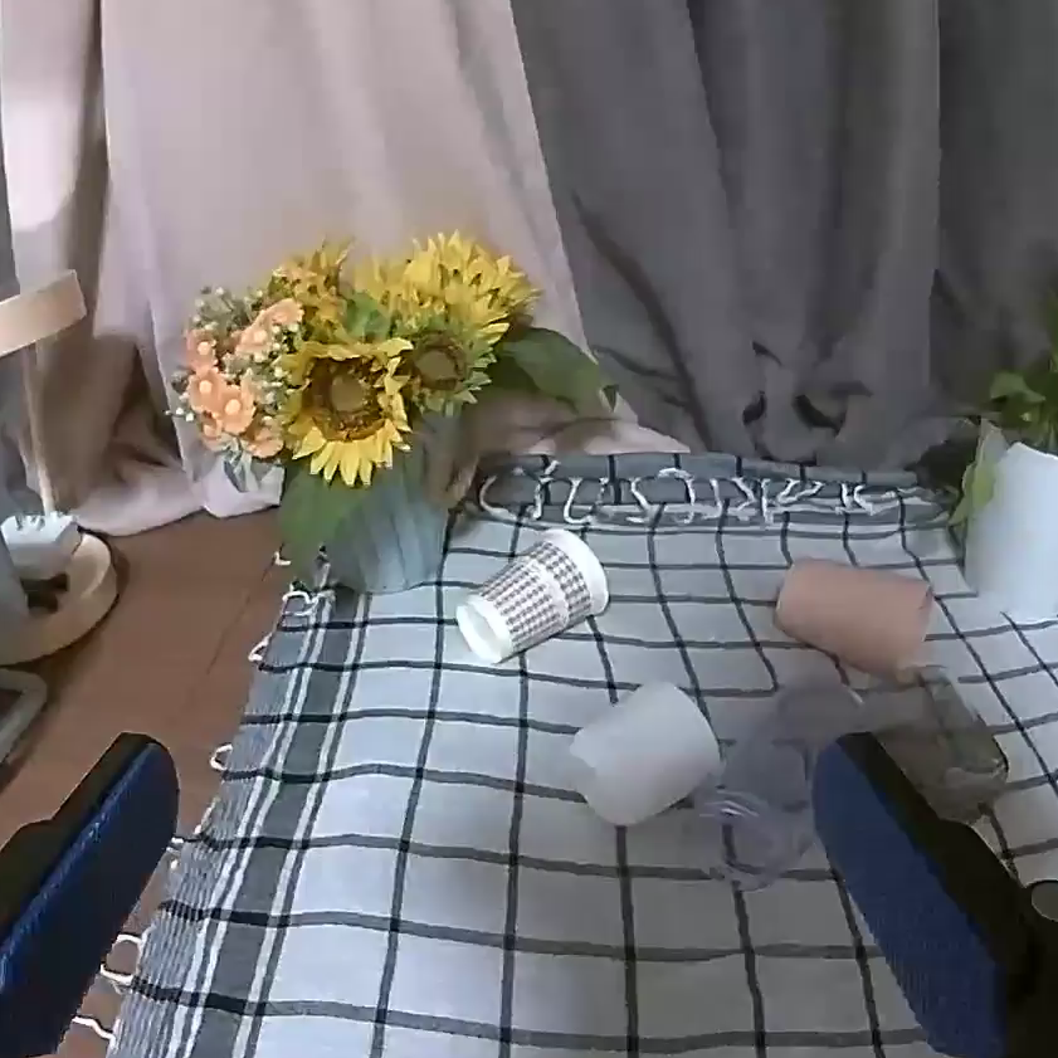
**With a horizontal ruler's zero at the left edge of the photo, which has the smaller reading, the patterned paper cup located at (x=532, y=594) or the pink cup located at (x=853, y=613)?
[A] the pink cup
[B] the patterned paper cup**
B

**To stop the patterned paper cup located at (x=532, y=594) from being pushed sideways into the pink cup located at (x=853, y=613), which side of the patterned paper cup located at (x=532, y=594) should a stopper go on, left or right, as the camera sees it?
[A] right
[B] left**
A

